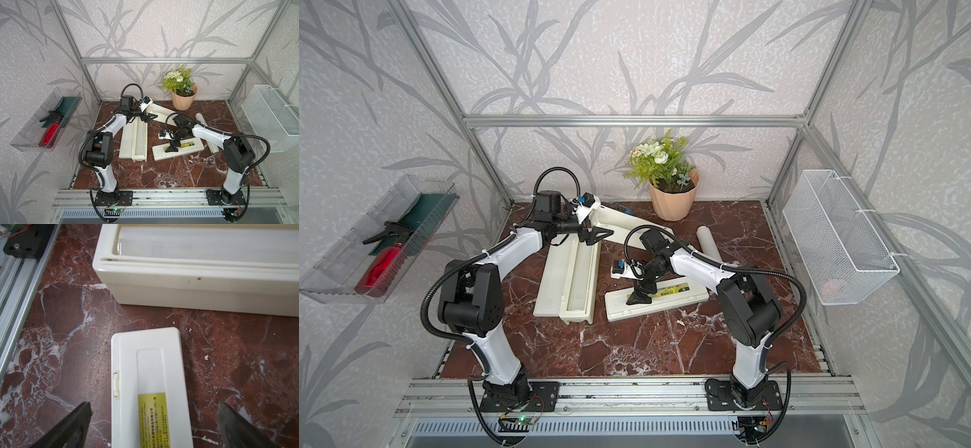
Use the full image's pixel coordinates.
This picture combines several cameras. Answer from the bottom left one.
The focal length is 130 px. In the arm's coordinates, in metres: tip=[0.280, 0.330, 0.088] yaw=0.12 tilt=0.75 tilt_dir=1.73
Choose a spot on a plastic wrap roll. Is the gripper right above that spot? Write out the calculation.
Plastic wrap roll: pixel (221, 243)
Spot straight below the gripper: (154, 397)
Error right in the picture: about 0.071 m
Error up in the picture: about 0.146 m
Picture right, in the arm's axes = (cos(yaw), sin(yaw)) = (cos(0.12), sin(0.12)) = (0.993, 0.120)
Picture up, in the arm's axes = (-sin(yaw), cos(yaw)) = (-0.120, 0.993)
Move = error right * picture right + error up * picture up = 0.071 * (0.993, 0.120) + 0.146 * (-0.120, 0.993) = (0.053, 0.153) m
Target = tip + move = (0.280, 0.330) + (0.053, 0.153) = (0.333, 0.483) m
Length of the move = sqrt(0.053^2 + 0.153^2) = 0.162 m
Lined up (within 0.02 m)? 0.162 >= 0.02, so no
